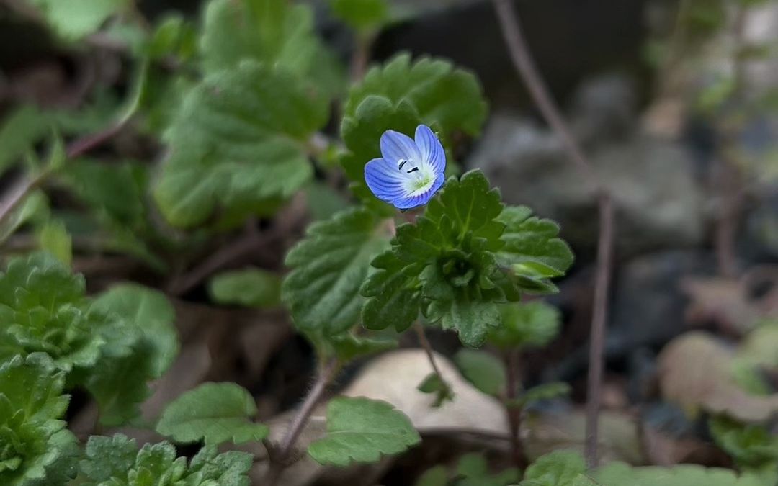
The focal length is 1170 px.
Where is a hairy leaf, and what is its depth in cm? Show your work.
Pixel: (238, 144)
Edges: (162, 211), (307, 83)
Span in pixels = √((307 − 162)² + (211 − 83)²) = 193 px
Actual span ≈ 2.5 cm
Distance from the camera = focal length × actual span ÷ span in pixels = 1170 × 2.5 ÷ 193 = 15.2 cm
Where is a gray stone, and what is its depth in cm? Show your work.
Pixel: (616, 164)
Edges: (476, 147), (702, 213)
Span in pixels = √((702 − 476)² + (213 − 147)²) = 235 px
Actual span ≈ 4.0 cm
Distance from the camera = focal length × actual span ÷ span in pixels = 1170 × 4.0 ÷ 235 = 19.9 cm
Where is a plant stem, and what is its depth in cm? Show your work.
Pixel: (514, 410)
Edges: (509, 351), (521, 469)
Span in pixels = √((521 − 509)² + (469 − 351)²) = 119 px
Actual span ≈ 1.5 cm
Distance from the camera = focal length × actual span ÷ span in pixels = 1170 × 1.5 ÷ 119 = 14.7 cm
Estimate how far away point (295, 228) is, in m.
0.182
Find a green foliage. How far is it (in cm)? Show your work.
Pixel: (449, 264)
Edges: (369, 328), (511, 208)
Span in pixels = √((511 − 369)² + (328 − 208)²) = 186 px
Actual span ≈ 2.0 cm
Distance from the camera = focal length × actual span ÷ span in pixels = 1170 × 2.0 ÷ 186 = 12.6 cm
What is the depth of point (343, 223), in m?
0.137
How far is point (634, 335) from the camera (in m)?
0.179
